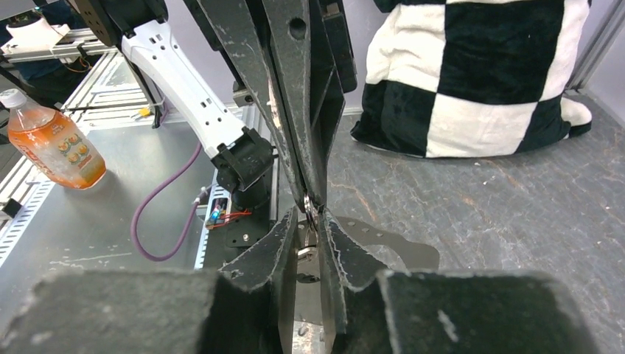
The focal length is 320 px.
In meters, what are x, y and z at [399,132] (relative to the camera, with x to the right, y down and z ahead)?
(0.169, -0.087, 0.606)

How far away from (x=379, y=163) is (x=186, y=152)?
0.41m

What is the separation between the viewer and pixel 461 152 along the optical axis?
59.2 centimetres

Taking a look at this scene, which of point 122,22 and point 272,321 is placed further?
point 122,22

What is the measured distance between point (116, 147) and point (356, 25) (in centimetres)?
59.2

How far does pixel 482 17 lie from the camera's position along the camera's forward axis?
0.45 meters

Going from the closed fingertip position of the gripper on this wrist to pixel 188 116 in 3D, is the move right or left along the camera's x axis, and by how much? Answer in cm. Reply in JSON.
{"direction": "left", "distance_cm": 17.4}

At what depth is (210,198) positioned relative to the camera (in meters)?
0.59

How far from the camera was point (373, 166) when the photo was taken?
62.0cm

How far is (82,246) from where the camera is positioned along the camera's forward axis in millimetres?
544

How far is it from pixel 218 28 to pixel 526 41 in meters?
0.48

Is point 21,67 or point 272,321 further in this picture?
point 21,67

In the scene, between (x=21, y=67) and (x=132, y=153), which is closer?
(x=132, y=153)

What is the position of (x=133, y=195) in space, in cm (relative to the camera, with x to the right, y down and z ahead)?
(-34.3, 3.3, 61.4)

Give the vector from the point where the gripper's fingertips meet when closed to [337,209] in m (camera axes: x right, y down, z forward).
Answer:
(0.048, 0.038, 0.411)

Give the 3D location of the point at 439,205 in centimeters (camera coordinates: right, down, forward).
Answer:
(22.2, 4.7, 54.8)

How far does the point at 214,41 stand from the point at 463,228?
48.7cm

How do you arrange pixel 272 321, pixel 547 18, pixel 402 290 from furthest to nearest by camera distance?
1. pixel 547 18
2. pixel 272 321
3. pixel 402 290

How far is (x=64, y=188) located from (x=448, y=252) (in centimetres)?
73.3

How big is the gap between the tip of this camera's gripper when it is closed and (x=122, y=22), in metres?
0.41

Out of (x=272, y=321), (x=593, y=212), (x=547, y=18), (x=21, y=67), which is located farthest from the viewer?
(x=21, y=67)

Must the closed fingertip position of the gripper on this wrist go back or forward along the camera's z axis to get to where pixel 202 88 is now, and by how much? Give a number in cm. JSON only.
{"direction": "forward", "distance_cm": 29.9}

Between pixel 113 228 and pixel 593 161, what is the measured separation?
2.911 feet

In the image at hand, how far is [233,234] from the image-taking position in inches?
20.83

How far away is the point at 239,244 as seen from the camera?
0.52 metres

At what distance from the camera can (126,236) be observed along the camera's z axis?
0.55 meters

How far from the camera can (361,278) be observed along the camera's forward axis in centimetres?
7.3
